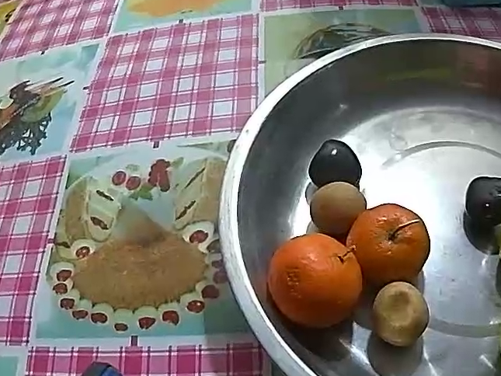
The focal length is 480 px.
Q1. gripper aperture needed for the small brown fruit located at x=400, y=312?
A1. 24 mm

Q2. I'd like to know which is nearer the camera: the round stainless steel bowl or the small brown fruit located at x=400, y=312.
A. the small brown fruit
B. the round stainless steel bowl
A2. A

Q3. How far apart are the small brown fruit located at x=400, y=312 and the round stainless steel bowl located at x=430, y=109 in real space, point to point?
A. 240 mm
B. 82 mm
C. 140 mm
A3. C

